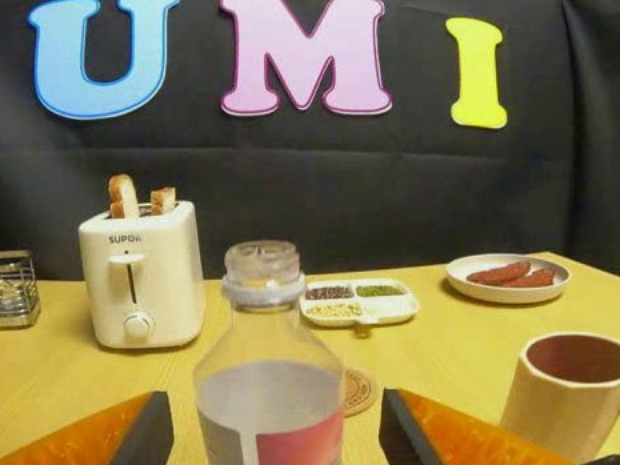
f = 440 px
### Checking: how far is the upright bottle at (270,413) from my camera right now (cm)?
Depth: 14.2 cm.

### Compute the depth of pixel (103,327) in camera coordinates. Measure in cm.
It's roughly 43.1 cm from the lens.

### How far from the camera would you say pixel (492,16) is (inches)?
Maybe 34.6 in.

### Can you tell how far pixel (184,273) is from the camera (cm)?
45.0 cm, roughly.

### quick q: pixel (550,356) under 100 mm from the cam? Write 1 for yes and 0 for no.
0

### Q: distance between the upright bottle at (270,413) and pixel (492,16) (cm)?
Estimated: 110.3 cm.

